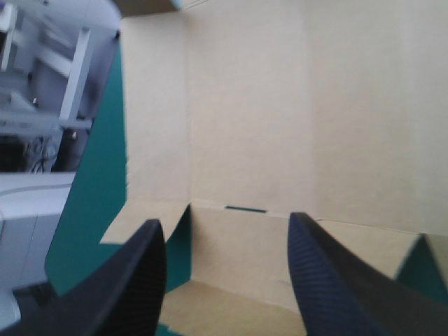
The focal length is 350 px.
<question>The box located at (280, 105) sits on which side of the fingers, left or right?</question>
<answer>right</answer>
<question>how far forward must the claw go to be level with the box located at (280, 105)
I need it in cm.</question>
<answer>27.6</answer>
